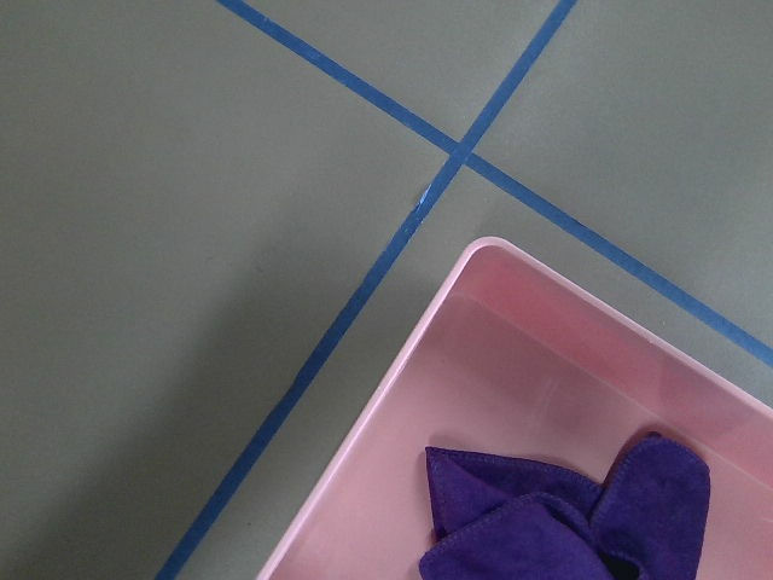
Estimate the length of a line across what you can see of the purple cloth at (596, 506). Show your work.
Physical size ≈ 16.8 cm
Opposite edges: (431, 506), (707, 506)
Apparent size = 707 - 431 = 276 px
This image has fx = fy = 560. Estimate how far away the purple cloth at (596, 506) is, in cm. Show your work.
Depth = focal length · physical size / apparent size = 560 · 16.8 / 276 = 34.1 cm
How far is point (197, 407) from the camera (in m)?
0.346
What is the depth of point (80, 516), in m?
0.334
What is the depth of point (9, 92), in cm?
36.7
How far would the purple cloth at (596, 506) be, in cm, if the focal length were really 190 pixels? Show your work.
Depth = focal length · physical size / apparent size = 190 · 16.8 / 276 = 11.6 cm
